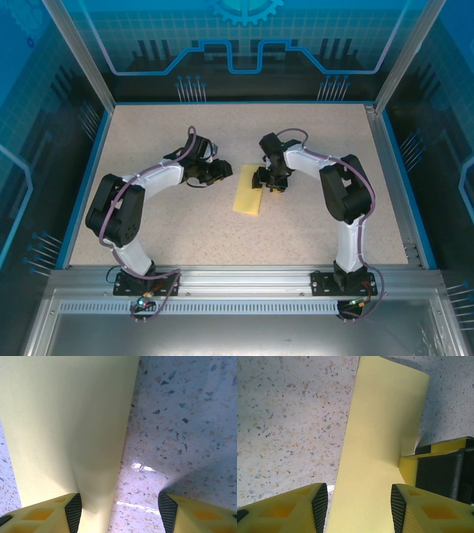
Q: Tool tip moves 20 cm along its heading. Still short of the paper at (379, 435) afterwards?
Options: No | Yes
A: No
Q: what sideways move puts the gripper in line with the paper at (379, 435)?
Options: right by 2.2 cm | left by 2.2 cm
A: right by 2.2 cm
